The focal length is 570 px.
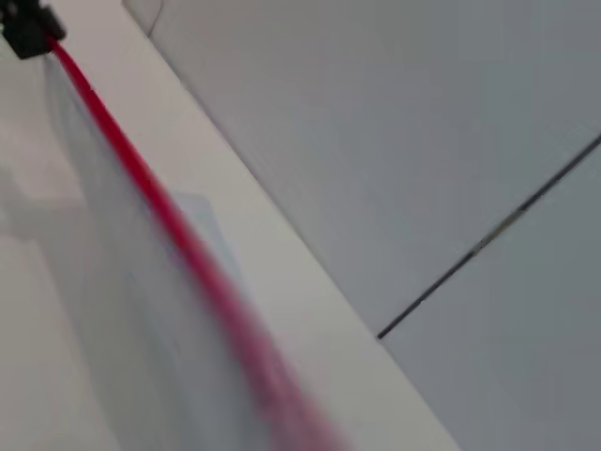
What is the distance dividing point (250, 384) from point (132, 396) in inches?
2.98

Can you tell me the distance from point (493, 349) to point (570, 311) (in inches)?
2.39

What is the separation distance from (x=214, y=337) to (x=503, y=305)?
0.646ft

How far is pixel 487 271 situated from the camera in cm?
39.4

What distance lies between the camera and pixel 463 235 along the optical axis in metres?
0.399

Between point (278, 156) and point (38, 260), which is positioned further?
point (278, 156)

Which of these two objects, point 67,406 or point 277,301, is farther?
point 277,301

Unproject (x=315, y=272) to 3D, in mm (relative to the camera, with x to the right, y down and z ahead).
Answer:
(8, 39, 473)

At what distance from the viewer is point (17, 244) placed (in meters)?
0.347

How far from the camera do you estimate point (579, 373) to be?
0.366 m

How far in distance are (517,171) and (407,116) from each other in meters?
0.086

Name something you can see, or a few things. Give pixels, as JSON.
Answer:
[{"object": "zipper", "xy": [170, 221]}]

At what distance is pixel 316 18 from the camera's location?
43.8cm

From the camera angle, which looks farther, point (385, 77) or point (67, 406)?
point (385, 77)

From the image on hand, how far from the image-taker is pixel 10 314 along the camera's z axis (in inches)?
12.47

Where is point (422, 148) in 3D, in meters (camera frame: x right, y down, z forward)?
(0.082, -0.056, 0.406)

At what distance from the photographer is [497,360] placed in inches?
15.74

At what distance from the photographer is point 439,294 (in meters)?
0.420
